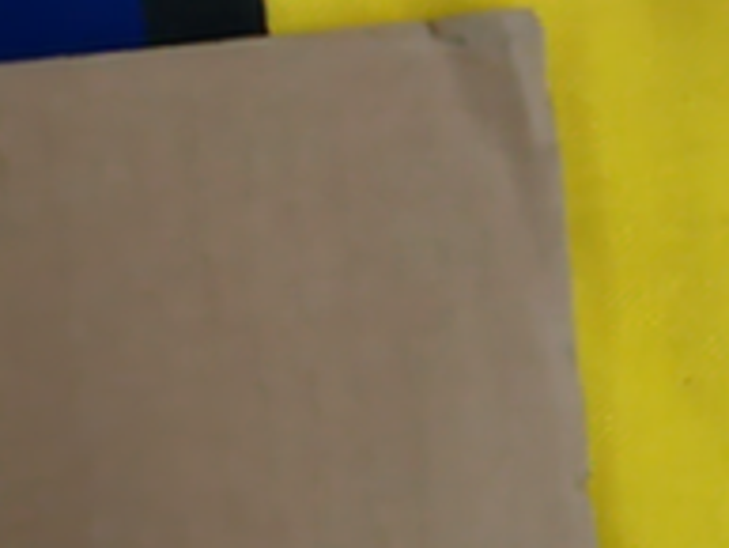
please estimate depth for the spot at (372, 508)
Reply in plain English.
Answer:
Approximately 28.2 cm.
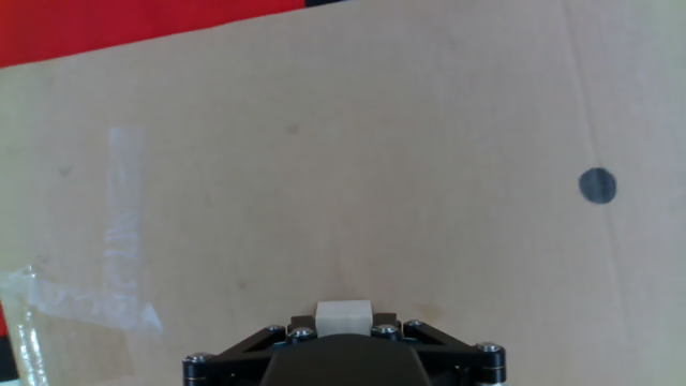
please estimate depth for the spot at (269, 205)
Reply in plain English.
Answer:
Approximately 27.8 cm.
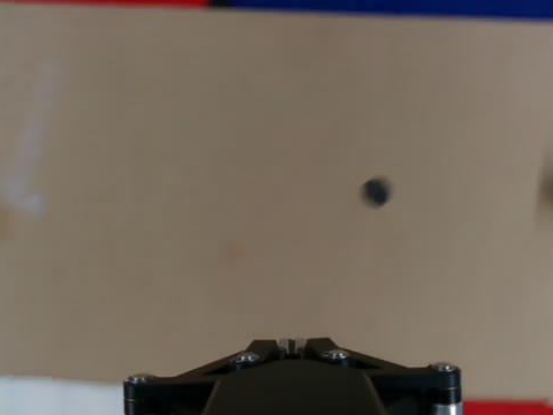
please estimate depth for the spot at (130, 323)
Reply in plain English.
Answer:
Approximately 40.7 cm.
